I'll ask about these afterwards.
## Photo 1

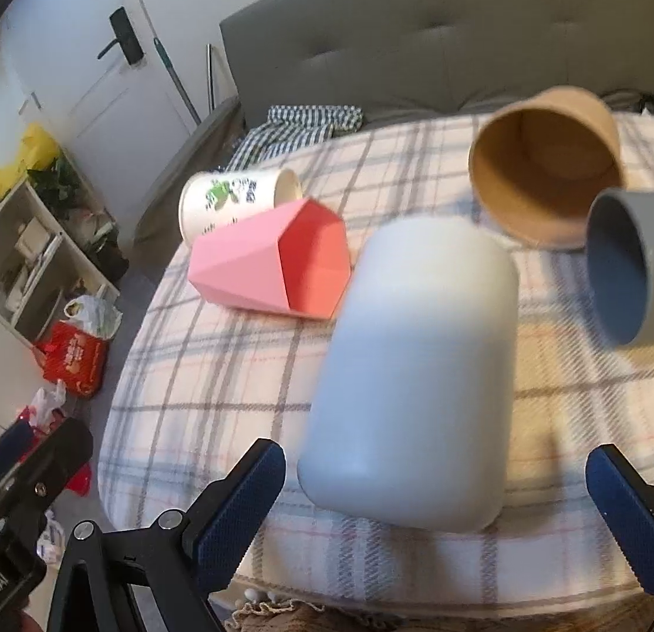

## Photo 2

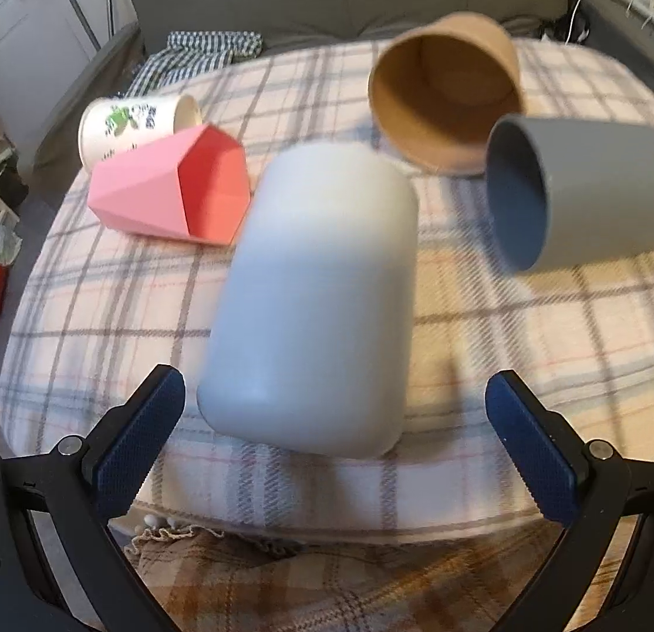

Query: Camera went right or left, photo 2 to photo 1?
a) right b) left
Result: b
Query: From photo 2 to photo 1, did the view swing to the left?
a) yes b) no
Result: a
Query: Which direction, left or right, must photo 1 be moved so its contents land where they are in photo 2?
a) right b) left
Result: b
